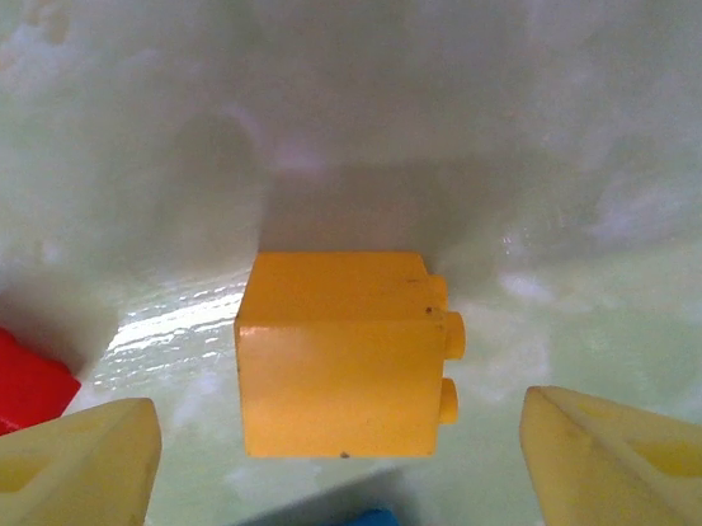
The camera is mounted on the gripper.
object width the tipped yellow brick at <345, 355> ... 4.6 cm
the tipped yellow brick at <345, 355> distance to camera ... 9.0 cm
